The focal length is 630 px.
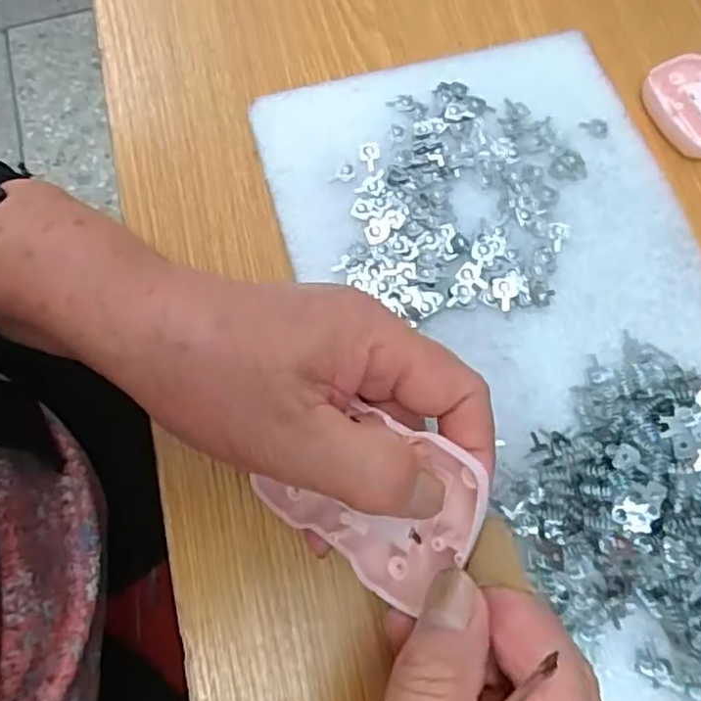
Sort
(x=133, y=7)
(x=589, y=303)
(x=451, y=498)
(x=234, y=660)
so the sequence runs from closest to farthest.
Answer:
(x=451, y=498)
(x=234, y=660)
(x=589, y=303)
(x=133, y=7)

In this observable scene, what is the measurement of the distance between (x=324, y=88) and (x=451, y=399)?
0.185m

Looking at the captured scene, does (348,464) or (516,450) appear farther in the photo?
(516,450)

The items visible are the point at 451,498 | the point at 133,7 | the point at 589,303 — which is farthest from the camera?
the point at 133,7

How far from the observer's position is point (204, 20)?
1.094 feet

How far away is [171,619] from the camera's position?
47.3 centimetres

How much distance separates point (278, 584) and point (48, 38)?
4.557 ft

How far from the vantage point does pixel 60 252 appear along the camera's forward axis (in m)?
0.210

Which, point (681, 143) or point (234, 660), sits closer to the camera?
point (234, 660)

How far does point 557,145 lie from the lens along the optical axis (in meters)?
0.308

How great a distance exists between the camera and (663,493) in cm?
24.6

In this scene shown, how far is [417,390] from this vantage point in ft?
0.704

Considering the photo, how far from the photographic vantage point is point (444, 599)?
19.1 centimetres

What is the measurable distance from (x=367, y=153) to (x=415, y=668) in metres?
0.218

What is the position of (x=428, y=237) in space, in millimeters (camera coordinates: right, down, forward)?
(37, -54, 290)

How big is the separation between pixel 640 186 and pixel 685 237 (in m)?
0.032

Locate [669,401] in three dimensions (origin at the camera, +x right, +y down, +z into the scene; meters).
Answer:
(0.130, 0.019, 0.263)

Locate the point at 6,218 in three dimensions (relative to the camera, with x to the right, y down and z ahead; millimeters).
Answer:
(-122, -47, 217)

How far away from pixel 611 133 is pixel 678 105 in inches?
1.64

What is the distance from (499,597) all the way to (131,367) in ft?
0.419

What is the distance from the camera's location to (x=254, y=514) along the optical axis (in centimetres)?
27.1

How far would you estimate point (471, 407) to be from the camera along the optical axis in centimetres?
21.4
